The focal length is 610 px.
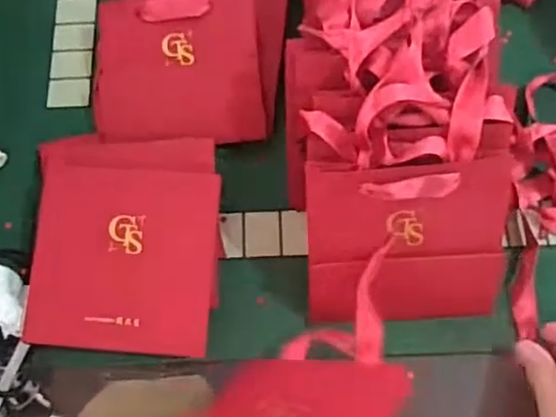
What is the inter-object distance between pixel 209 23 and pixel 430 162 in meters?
0.245

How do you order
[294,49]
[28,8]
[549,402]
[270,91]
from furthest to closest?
1. [28,8]
2. [270,91]
3. [294,49]
4. [549,402]

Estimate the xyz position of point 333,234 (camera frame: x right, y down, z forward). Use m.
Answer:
(0.039, 0.018, 0.431)

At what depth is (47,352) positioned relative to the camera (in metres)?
0.461

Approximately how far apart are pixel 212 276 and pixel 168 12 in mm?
242

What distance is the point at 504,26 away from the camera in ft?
1.916

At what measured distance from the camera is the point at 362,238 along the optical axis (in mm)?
431

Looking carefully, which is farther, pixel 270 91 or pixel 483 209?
pixel 270 91

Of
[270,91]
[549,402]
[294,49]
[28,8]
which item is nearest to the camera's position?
[549,402]

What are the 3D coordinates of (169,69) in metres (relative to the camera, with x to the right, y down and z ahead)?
(-0.095, -0.122, 0.531)

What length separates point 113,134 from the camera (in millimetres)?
528

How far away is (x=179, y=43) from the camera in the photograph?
0.532m

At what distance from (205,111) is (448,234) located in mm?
229

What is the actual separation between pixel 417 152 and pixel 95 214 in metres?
0.249

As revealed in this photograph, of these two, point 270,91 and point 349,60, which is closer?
point 349,60

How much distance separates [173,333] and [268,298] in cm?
8.1

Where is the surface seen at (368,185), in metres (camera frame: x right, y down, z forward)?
(0.061, -0.015, 0.414)

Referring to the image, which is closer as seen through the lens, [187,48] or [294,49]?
[294,49]

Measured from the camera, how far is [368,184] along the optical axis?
0.413 meters

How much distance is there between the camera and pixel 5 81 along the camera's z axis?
21.87 inches

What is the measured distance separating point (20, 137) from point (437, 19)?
1.196 ft

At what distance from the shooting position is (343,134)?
411 mm

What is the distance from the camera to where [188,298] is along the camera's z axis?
457 mm
